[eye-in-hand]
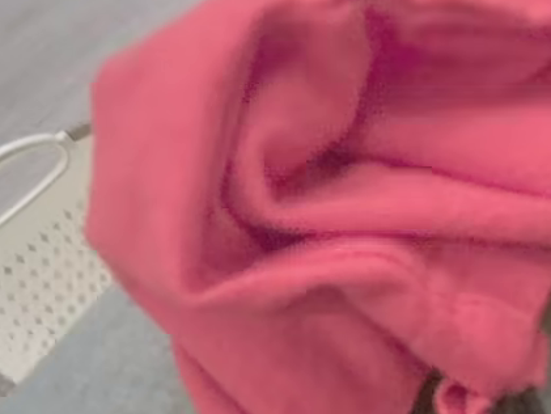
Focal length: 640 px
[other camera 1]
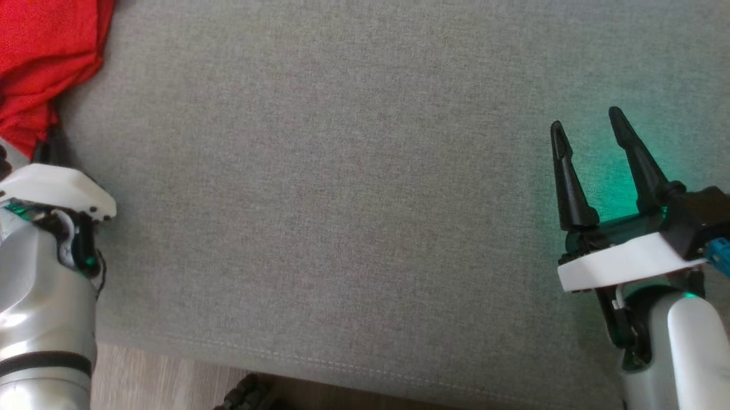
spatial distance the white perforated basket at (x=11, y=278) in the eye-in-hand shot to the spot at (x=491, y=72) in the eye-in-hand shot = 54.0 cm
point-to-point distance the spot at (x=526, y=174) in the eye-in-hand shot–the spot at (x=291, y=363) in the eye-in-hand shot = 4.7 cm
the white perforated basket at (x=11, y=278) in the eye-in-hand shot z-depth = 58.5 cm
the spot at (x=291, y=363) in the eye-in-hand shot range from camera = 10.0 cm
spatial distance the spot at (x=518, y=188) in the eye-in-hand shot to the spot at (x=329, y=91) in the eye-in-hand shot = 3.3 cm
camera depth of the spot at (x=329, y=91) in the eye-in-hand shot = 10.7 cm
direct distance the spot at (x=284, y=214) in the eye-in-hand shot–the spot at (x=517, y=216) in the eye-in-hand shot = 3.5 cm
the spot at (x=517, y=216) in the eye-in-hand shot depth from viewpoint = 9.4 cm
